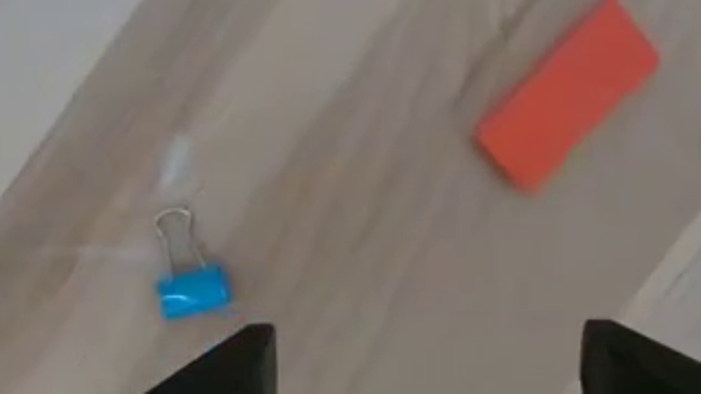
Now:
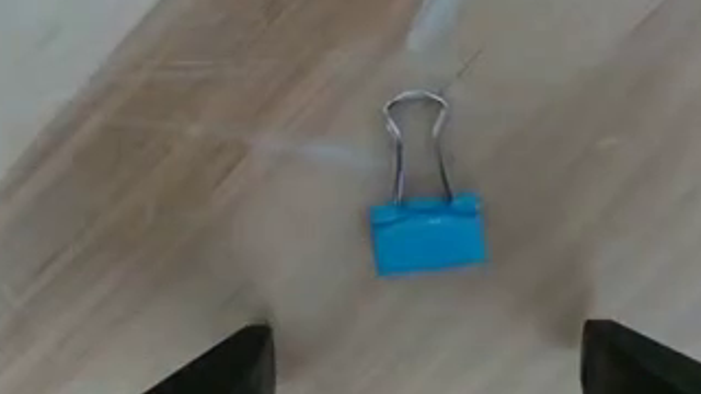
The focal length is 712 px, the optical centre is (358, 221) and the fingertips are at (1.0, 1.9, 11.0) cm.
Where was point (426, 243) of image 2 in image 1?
[194, 296]
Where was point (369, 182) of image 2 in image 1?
[153, 267]
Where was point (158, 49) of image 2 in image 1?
[15, 210]
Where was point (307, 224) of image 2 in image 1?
[121, 298]
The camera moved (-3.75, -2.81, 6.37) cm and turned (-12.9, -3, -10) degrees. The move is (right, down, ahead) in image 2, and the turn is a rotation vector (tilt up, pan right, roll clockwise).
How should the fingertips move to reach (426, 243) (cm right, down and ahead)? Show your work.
In image 1: (194, 296)
Lens distortion: small
Without the rotation = (194, 296) rotated by (12.9, 3, 10) degrees = (235, 109)
Parallax in x = 235 - 426 = -191 px
Pixels from centre = 235 - 358 = -123 px
Depth = (focal length * move right - pixels from centre * move ahead) / parallax = (712 * (-3.75) - (-123) * 6.37) / (-191) = (-2670 - (-783.51)) / (-191) = -1886.49 / (-191) = 9.9 cm
Right of the camera = (x - centre x) * depth / focal length = (426 - 358) * 9.9 / 712 = 0.9 cm
Down from the camera = (y - centre y) * depth / focal length = (243 - 221) * 9.9 / 712 = 0.3 cm
Offset = (right, down, depth) - fingertips = (0.9, 0.3, 9.9) - (1.0, 1.9, 11.0) = (-0.1, -1.6, -1.1) cm
Between the fingers? no
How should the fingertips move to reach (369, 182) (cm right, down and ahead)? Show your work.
In image 1: (153, 267)
Lens distortion: small
Without the rotation = (153, 267) rotated by (12.9, 3, 10) degrees = (199, 73)
Parallax in x = 199 - 369 = -170 px
Pixels from centre = 199 - 358 = -159 px
Depth = (focal length * move right - pixels from centre * move ahead) / parallax = (712 * (-3.75) - (-159) * 6.37) / (-170) = (-2670 - (-1012.83)) / (-170) = -1657.17 / (-170) = 9.7 cm
Right of the camera = (x - centre x) * depth / focal length = (369 - 358) * 9.7 / 712 = 0.1 cm
Down from the camera = (y - centre y) * depth / focal length = (182 - 221) * 9.7 / 712 = -0.5 cm
Offset = (right, down, depth) - fingertips = (0.1, -0.5, 9.7) - (1.0, 1.9, 11.0) = (-0.9, -2.4, -1.3) cm
Between the fingers? no
